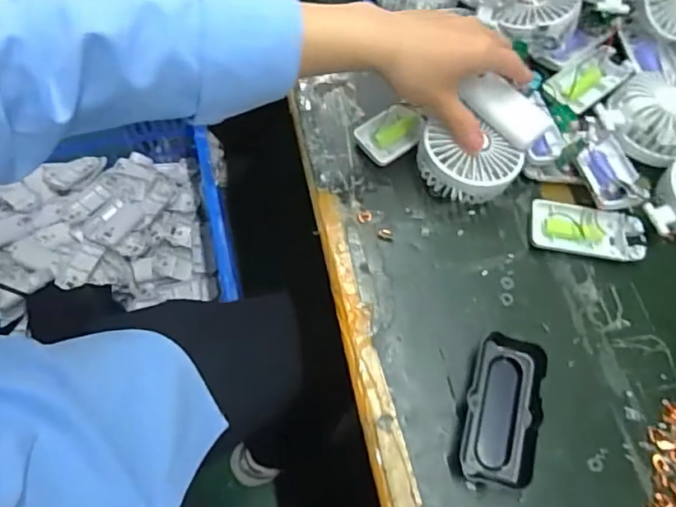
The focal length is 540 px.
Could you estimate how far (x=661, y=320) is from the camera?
44.7 centimetres

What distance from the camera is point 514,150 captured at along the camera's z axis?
1.495 ft

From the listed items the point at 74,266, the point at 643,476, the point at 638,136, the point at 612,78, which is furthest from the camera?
the point at 74,266

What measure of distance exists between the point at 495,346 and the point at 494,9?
1.023 feet

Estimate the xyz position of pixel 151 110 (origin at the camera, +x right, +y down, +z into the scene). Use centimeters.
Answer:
(-12.8, -9.8, 36.5)

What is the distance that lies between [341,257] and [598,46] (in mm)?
338

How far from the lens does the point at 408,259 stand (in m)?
0.46

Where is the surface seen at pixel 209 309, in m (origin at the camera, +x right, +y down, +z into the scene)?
(-0.144, 0.062, 0.602)

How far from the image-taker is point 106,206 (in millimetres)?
940

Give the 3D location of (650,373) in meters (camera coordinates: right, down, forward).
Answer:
(0.244, 0.093, 0.429)

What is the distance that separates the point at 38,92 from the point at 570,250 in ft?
1.34

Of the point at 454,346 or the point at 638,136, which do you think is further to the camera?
the point at 638,136

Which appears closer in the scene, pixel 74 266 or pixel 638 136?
pixel 638 136

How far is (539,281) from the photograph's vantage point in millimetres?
456

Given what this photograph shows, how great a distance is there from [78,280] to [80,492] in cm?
52.1

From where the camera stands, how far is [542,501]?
39.0 centimetres

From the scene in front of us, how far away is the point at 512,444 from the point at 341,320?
156 millimetres

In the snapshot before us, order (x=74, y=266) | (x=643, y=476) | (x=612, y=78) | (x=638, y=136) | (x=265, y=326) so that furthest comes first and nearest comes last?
(x=74, y=266), (x=265, y=326), (x=612, y=78), (x=638, y=136), (x=643, y=476)

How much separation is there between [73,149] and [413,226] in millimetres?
788

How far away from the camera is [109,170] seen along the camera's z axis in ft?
3.25

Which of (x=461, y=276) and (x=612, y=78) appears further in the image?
(x=612, y=78)

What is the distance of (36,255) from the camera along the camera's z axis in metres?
0.90

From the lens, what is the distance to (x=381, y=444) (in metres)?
0.40
